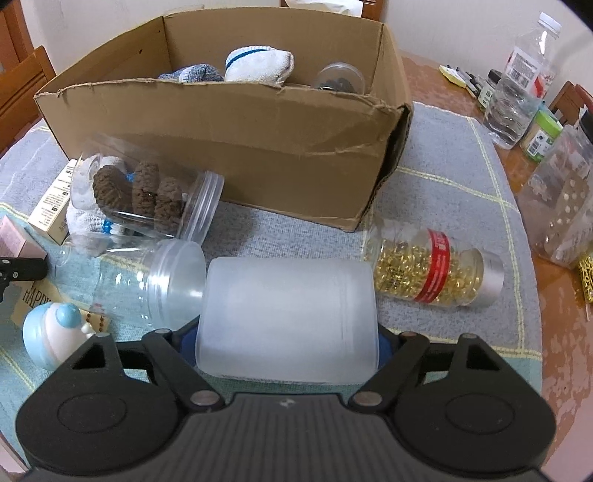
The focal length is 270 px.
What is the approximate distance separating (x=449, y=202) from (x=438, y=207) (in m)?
0.015

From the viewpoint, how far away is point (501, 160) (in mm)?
263

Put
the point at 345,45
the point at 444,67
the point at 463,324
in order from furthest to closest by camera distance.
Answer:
1. the point at 444,67
2. the point at 345,45
3. the point at 463,324

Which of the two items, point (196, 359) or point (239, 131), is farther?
point (239, 131)

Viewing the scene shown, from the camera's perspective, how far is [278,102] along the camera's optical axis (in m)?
0.113

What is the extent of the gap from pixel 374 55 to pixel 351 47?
2.7 centimetres

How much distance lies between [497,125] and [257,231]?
35.5 cm

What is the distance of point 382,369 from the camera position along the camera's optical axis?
0.223 feet

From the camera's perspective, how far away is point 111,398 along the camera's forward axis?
48 millimetres

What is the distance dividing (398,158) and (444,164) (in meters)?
0.156

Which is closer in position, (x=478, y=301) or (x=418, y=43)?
(x=478, y=301)

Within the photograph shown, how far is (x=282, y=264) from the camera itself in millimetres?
134

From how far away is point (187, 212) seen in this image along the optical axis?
0.145 metres

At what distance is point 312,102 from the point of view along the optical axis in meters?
0.109

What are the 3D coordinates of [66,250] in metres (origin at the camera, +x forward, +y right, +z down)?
(0.173, -0.182, -0.002)

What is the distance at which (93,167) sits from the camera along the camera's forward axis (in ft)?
0.537

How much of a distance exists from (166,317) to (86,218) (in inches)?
4.44

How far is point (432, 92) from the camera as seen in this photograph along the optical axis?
13.27 inches

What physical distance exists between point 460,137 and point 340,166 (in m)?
0.243

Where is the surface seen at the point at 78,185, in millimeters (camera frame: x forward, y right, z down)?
(161, -161, -52)

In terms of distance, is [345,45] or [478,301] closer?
[478,301]

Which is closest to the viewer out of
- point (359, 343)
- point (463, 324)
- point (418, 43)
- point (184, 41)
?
point (359, 343)

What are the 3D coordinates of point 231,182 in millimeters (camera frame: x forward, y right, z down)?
(177, -38, -47)
